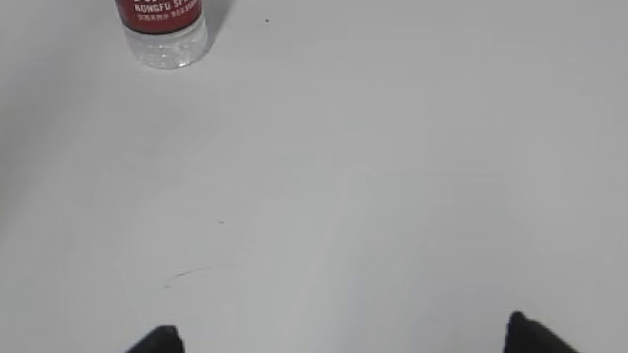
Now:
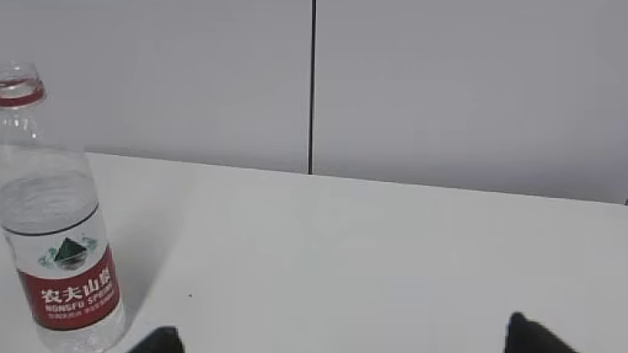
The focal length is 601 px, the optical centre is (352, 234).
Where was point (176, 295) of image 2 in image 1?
[253, 21]
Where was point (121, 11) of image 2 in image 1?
out of view
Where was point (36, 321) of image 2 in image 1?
[125, 24]
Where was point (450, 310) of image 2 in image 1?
[531, 47]
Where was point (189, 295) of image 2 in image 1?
[267, 22]
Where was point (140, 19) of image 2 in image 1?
out of view
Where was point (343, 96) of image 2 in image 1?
out of view
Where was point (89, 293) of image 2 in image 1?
out of view
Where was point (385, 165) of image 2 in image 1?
out of view
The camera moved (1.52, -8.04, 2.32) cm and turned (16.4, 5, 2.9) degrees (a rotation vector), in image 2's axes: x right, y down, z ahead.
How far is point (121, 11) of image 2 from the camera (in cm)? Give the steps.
Same point in image 1: out of view, so can't triangulate
Depth ≈ 63.0 cm
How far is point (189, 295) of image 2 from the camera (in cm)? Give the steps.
Same point in image 1: (267, 22)
Lens distortion: small
Corrected for the turn = (267, 22) rotated by (-16.4, -5, -2.9) degrees = (213, 206)
Parallax in y = 206 - 295 = -89 px
Pixels from centre = 206 - 234 = -28 px
Depth = (focal length · move down - pixels from centre · move ahead) / parallax = (601 · (-8.04) - (-28) · 2.32) / (-89) = (-4832.04 - (-64.96)) / (-89) = -4767.08 / (-89) = 53.6 cm
